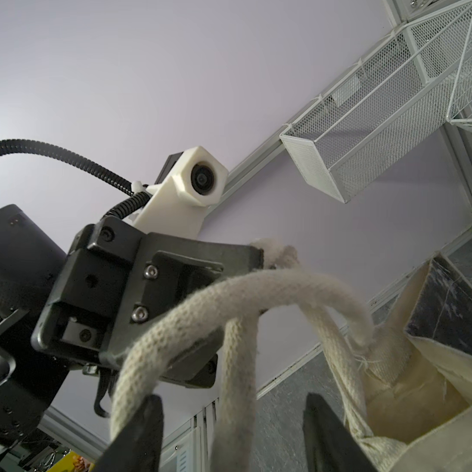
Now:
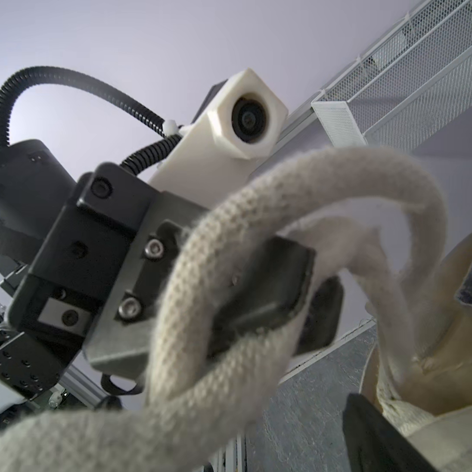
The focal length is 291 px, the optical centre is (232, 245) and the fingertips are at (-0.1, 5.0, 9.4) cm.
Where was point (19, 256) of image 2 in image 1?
[18, 304]
